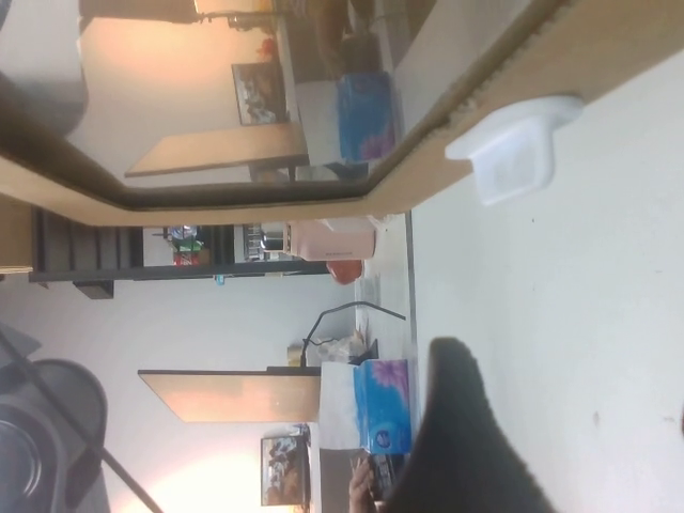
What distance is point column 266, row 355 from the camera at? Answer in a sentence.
The distance between the lens and point column 266, row 355 is 313 cm.
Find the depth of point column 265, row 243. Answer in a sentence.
The picture puts point column 265, row 243 at a depth of 125 cm.
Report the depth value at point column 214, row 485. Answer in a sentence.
The distance from the camera to point column 214, row 485 is 321 cm.
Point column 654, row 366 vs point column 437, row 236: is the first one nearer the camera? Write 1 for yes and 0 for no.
1
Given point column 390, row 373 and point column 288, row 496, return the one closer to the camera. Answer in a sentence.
In the comparison between point column 390, row 373 and point column 288, row 496, the closer to the camera is point column 390, row 373.
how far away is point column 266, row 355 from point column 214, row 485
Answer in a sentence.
The straight-line distance between point column 214, row 485 and point column 266, row 355 is 71 cm.
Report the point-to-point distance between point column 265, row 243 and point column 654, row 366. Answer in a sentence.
Measured point to point, point column 265, row 243 and point column 654, row 366 are 96 cm apart.
